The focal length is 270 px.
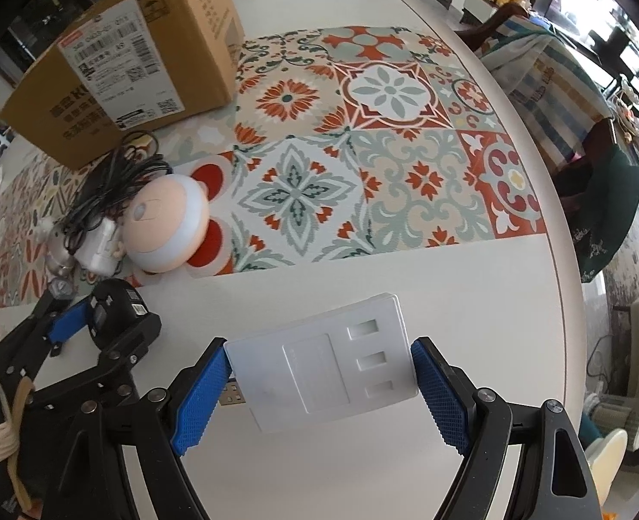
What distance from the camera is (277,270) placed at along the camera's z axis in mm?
164

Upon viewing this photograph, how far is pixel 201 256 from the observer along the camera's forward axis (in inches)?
6.68

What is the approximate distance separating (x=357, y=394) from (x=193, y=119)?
0.821ft

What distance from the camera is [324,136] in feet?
0.610

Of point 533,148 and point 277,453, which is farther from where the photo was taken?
point 533,148

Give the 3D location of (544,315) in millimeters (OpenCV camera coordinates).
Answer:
(171, 40, 144)

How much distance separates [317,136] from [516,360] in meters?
0.221

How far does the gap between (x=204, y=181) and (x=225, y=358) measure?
139 millimetres

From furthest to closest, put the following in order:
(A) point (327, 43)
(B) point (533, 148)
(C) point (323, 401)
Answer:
(A) point (327, 43) → (B) point (533, 148) → (C) point (323, 401)

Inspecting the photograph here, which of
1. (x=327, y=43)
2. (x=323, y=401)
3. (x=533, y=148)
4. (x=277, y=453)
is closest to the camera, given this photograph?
(x=323, y=401)

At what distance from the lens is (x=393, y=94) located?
7.66 inches

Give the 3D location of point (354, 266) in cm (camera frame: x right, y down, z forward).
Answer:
(2.2, 0.4, 16.2)

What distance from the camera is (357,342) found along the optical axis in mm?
99

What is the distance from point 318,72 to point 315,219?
6.16 inches

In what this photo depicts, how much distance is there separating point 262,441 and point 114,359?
0.104 m

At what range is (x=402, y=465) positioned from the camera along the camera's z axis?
5.10 inches

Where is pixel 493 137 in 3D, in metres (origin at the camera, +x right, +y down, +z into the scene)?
(0.154, -0.111, 0.180)

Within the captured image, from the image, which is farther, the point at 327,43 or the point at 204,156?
the point at 327,43

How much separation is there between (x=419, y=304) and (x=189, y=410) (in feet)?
0.447

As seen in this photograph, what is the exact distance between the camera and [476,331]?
0.482 ft

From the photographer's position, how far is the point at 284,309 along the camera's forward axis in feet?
0.520

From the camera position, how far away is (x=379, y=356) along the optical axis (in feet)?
0.324

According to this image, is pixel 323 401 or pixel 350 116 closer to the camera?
pixel 323 401
